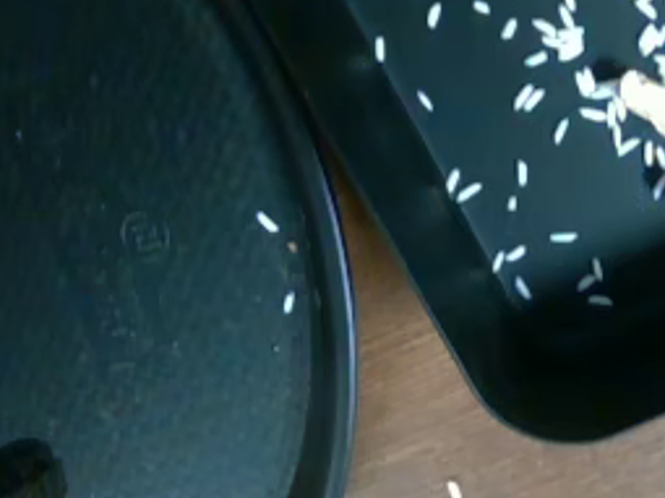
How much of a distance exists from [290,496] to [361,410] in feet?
0.111

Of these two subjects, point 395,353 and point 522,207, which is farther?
point 395,353

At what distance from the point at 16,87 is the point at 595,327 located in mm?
171

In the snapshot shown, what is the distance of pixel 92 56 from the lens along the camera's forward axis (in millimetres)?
234

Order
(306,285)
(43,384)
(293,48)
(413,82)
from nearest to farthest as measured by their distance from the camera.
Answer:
(293,48) < (413,82) < (306,285) < (43,384)

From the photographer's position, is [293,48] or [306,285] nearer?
[293,48]

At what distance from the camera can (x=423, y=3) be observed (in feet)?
0.689

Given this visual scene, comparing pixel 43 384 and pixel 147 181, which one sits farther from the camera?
pixel 43 384

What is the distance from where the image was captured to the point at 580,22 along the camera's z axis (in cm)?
20.2

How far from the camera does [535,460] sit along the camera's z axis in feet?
0.810

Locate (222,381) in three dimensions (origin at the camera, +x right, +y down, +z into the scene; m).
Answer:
(-0.030, 0.038, 0.256)

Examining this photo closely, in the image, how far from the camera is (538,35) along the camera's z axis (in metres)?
0.206

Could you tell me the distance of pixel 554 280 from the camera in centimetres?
22.5

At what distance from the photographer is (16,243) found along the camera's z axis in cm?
25.8

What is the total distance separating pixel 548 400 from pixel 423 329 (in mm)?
46

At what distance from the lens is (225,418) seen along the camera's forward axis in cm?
26.0

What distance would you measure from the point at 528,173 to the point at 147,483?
15.0 centimetres

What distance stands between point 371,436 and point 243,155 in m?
0.091

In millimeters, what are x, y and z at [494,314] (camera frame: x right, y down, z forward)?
(44, 17, 224)

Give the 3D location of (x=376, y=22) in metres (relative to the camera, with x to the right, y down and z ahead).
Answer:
(0.012, -0.058, 0.214)

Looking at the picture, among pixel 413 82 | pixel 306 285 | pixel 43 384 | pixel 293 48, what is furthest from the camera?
pixel 43 384

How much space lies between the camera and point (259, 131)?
0.229m

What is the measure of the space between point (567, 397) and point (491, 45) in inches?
3.58
